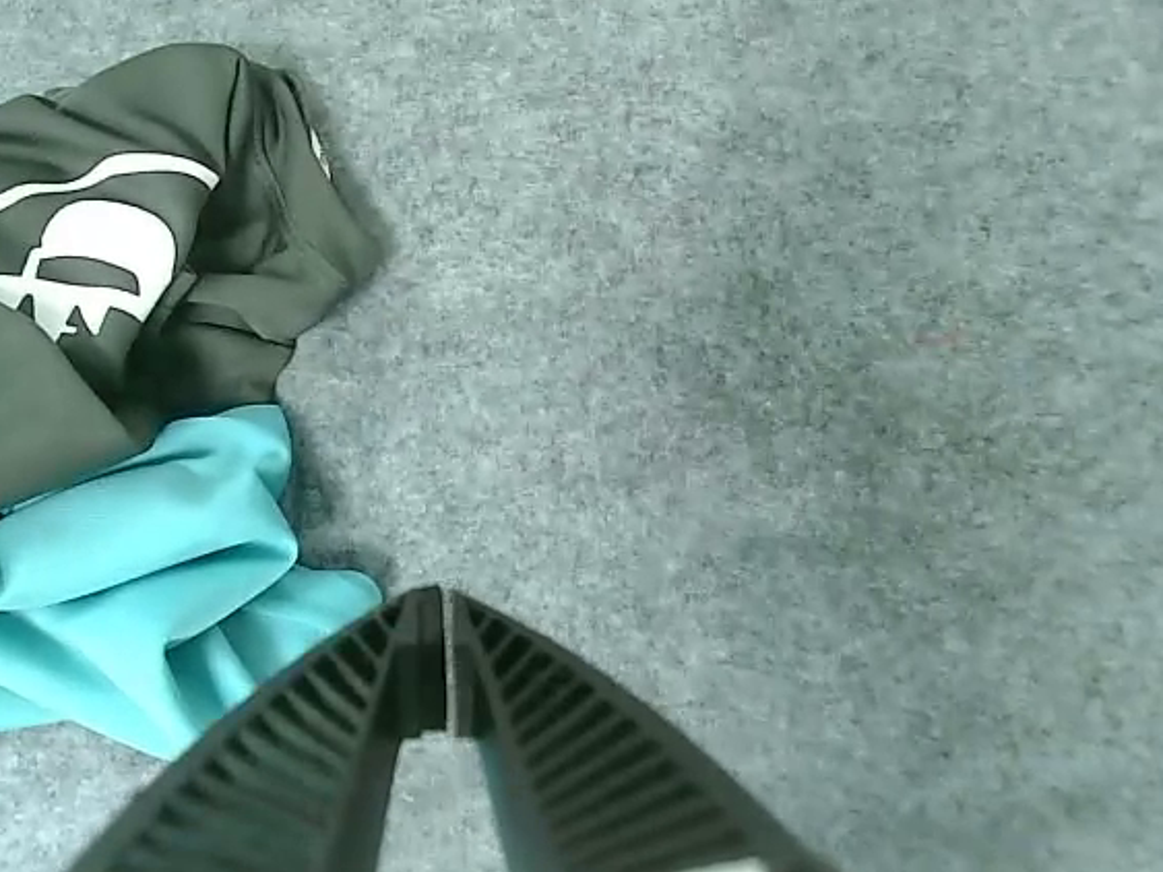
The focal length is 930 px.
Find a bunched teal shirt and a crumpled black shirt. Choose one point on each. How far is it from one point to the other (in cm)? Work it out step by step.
Bunched teal shirt: at (100, 581), depth ≈ 25.6 cm
Crumpled black shirt: at (71, 269), depth ≈ 26.5 cm
Gap in the image plane ≈ 8.8 cm
Depth gap = 26.5 − 25.6 = 0.9 cm
Straight-line distance = √(gap in the image plane² + depth gap²) = √(8.8² + 0.9²) = 8.8 cm
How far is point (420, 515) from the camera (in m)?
0.289
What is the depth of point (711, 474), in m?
0.281
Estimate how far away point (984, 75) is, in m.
0.284
